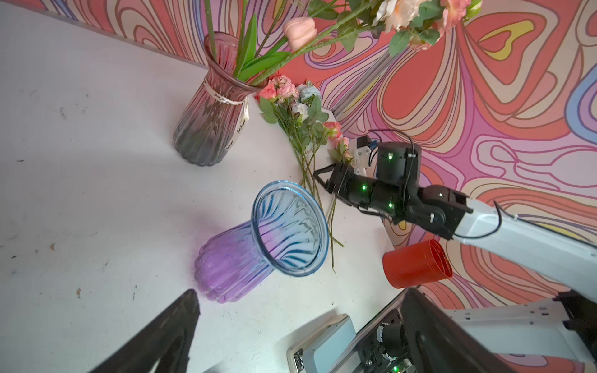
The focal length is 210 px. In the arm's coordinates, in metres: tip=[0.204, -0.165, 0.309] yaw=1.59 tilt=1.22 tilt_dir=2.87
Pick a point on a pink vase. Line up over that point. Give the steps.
Pink vase: pixel (210, 122)
Spot straight below the gripper: (161, 339)
Offset right in the image: about -0.047 m (as if seen from straight overhead; perspective puts the point's pixel right of the landing spot)
Offset up in the image: about 0.273 m
Image right, in the arm's axes = (cos(yaw), sin(yaw)) = (cos(1.59), sin(1.59)) = (-0.019, 1.000)
Image up, in the arm's axes = (-sin(yaw), cos(yaw)) = (-1.000, -0.019)
Move = offset right * image right + offset up * image up = -0.047 * (-0.019, 1.000) + 0.273 * (-1.000, -0.019) = (-0.272, -0.052) m
New position = tip + move = (0.204, -0.165) + (-0.272, -0.052) = (-0.068, -0.217) m
Distance to move = sqrt((-0.272)^2 + (-0.052)^2) = 0.277 m
Lined up before moving (within 0.02 m)? 0.277 >= 0.02, so no
